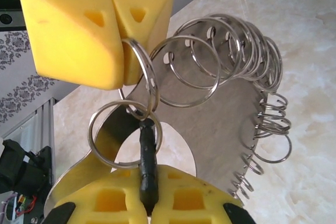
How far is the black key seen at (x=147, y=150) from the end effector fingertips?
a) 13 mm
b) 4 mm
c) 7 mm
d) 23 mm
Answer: d) 23 mm
